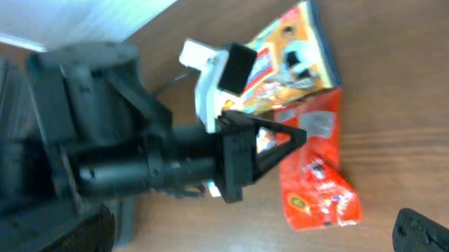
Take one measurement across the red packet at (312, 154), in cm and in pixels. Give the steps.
Actual size ≈ 15.5 cm
Opposite edges: (304, 101), (325, 226)
Apparent size = √((325 - 304)² + (226 - 101)²) = 127 px
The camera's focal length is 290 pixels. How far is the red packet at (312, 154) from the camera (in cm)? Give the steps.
Distance from the camera = focal length · actual size / apparent size = 290 · 15.5 / 127 = 35.4 cm
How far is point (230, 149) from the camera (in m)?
0.231
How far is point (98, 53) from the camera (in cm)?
20.3
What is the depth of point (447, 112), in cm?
29.3
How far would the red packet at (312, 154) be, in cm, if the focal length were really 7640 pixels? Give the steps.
Distance from the camera = focal length · actual size / apparent size = 7640 · 15.5 / 127 = 932.4 cm
